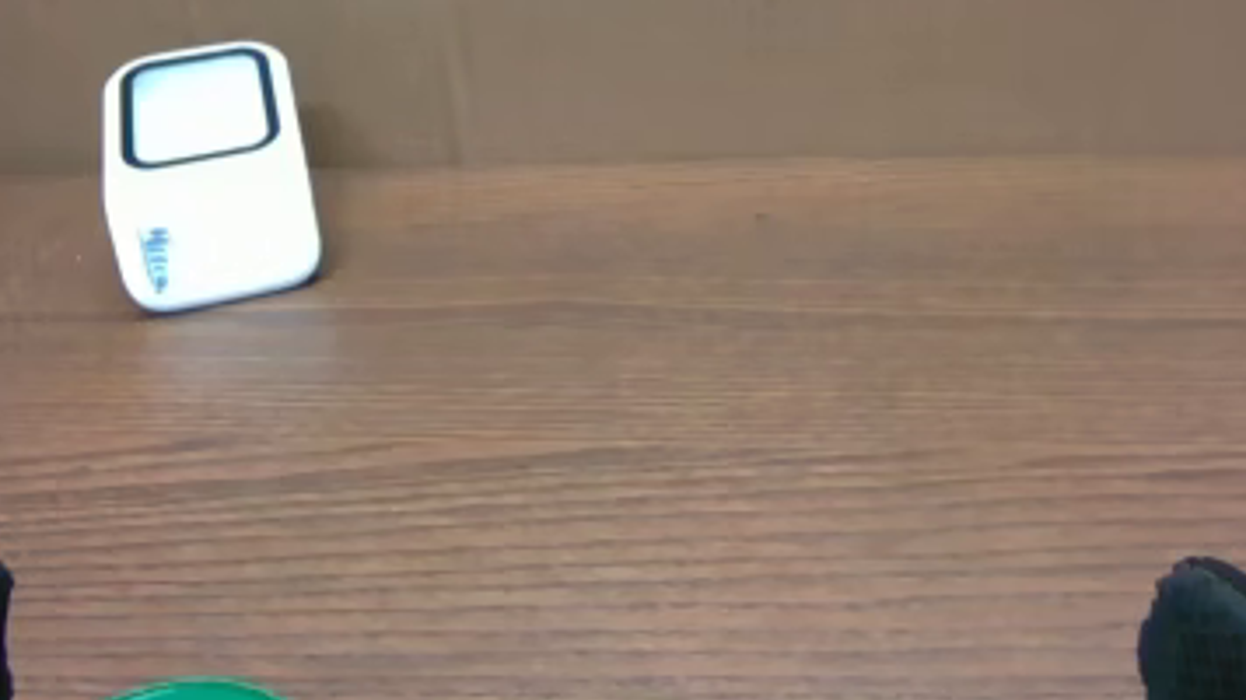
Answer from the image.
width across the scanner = 9.0 centimetres
